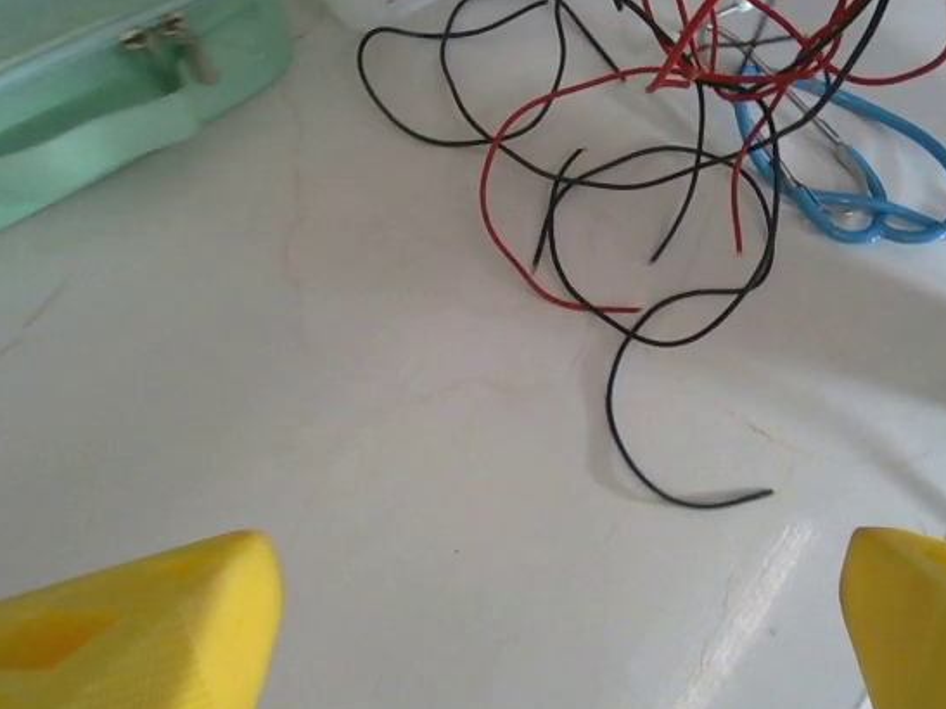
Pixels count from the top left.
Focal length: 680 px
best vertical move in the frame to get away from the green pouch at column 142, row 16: down
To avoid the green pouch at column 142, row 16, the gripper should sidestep right.
